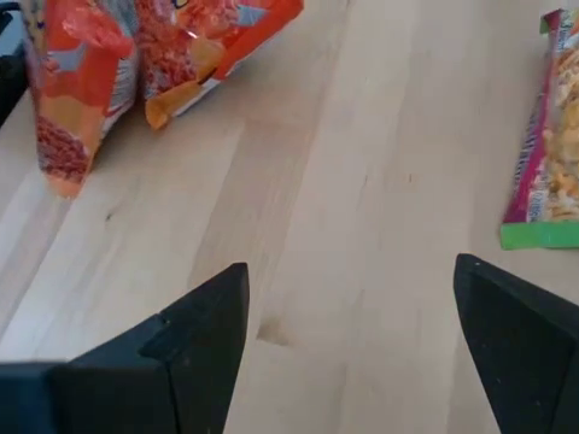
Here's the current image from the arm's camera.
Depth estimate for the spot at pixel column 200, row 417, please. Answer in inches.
2.7 inches
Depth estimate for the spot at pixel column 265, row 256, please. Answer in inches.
8.2 inches
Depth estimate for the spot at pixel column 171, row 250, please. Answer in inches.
8.6 inches
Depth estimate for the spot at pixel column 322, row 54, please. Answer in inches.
10.3 inches
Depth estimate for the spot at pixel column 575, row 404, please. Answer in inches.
2.4 inches
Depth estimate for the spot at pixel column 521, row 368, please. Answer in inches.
2.9 inches
